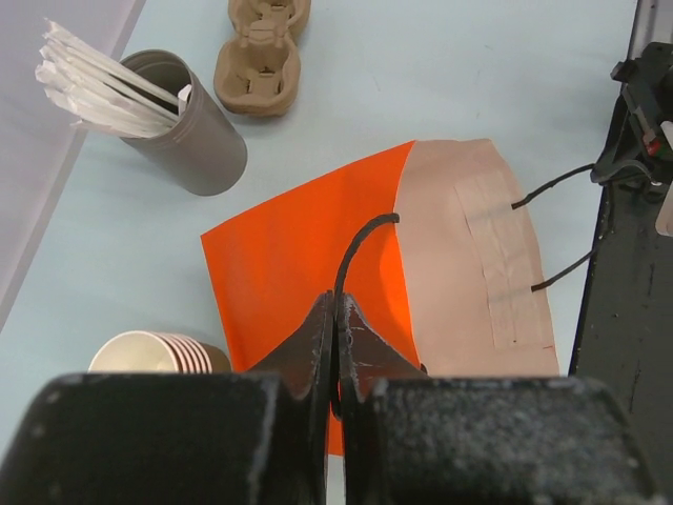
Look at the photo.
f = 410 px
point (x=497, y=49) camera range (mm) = 546
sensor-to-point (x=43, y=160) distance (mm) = 579
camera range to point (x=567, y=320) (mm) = 464
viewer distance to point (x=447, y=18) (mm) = 567
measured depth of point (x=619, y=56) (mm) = 523
